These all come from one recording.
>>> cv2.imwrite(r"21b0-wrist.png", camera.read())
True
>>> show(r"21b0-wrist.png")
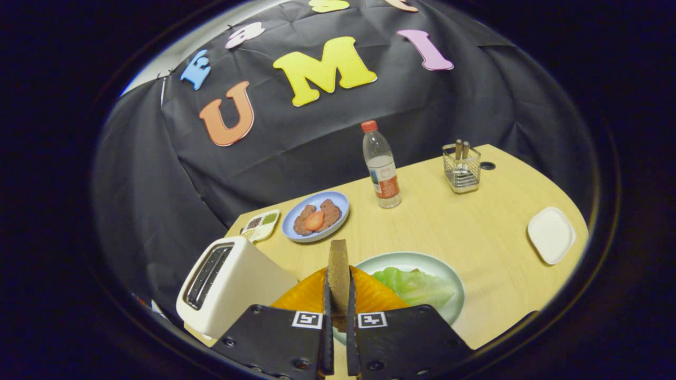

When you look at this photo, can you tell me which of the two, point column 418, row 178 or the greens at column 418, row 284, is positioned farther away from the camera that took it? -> point column 418, row 178
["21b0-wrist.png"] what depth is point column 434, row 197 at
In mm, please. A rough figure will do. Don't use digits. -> three hundred ninety-nine millimetres
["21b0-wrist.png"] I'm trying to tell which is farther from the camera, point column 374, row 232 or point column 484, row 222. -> point column 374, row 232
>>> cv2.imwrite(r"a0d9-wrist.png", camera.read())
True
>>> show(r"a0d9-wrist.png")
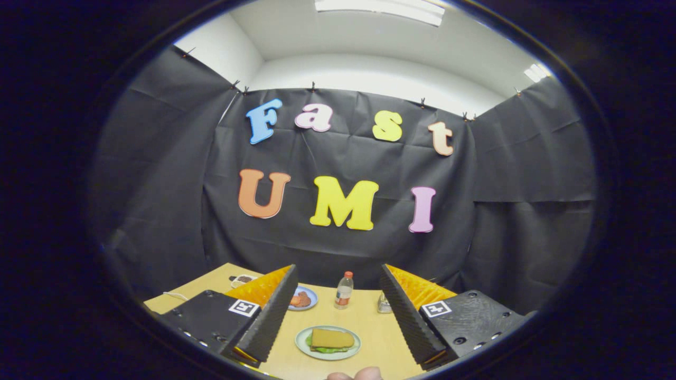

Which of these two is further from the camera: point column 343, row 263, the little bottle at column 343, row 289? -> point column 343, row 263
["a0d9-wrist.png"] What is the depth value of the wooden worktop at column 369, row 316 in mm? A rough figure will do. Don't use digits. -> five hundred twenty-eight millimetres
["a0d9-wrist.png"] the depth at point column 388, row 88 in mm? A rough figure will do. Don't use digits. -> one thousand fifteen millimetres
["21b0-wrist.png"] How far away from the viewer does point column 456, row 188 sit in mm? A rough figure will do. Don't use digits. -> three hundred fifty-eight millimetres
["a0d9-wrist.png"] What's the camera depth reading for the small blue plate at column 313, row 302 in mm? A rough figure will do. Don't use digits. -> five hundred ninety-two millimetres
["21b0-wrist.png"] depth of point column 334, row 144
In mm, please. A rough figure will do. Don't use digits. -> six hundred seventy-four millimetres
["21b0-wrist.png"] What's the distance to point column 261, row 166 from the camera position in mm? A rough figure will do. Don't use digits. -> seven hundred eighteen millimetres
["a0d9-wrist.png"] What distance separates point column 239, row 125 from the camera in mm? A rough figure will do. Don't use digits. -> nine hundred seventy-seven millimetres
